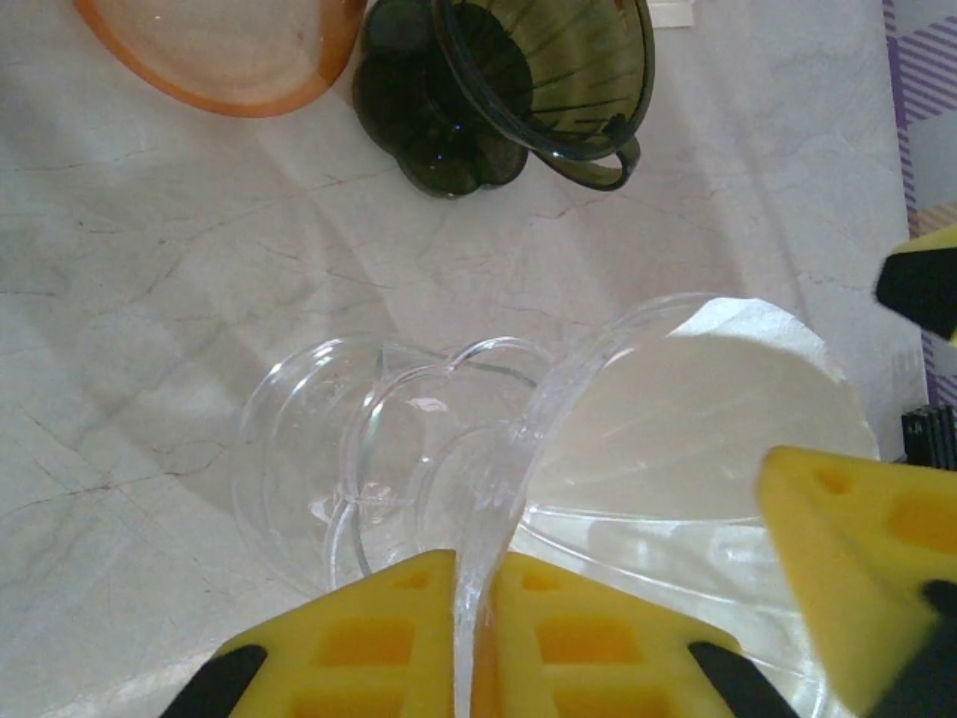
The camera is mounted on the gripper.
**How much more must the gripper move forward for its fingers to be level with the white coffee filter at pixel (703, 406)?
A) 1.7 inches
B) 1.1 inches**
A)

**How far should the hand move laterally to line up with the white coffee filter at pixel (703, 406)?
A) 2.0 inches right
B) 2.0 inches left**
A)

